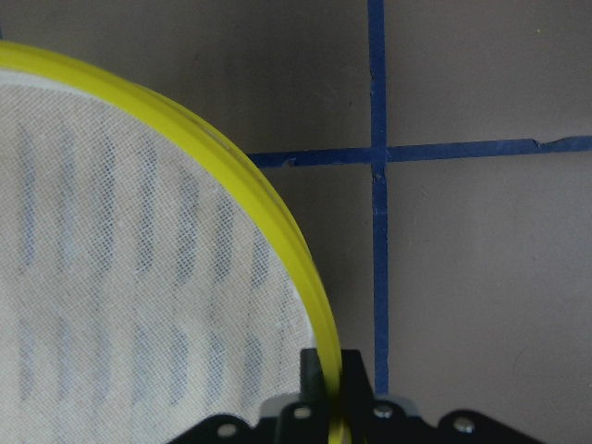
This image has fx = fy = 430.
[request] Is the camera closer to pixel <122, 383> than to pixel <329, 246>?
[reply] Yes
[request] I need to know: is pixel <348, 297> nearer the camera than pixel <290, 354> is?
[reply] No
[request] Guess how far pixel <499, 363> is from the lens. [cm] Reply in plain English.
[reply] The camera's distance to pixel <499, 363> comes out to 31.2cm.
[request] Depth to pixel <520, 61>, please. [cm] Reply in plain English.
[reply] Pixel <520, 61> is at a depth of 27.1cm.
[request] Can you measure pixel <438, 194> to pixel <290, 354>? [cm] Reply in plain English.
[reply] Pixel <290, 354> lies at a distance from pixel <438, 194> of about 17.2cm.
[request] is the camera less than 40cm away from pixel <438, 194>
[reply] Yes
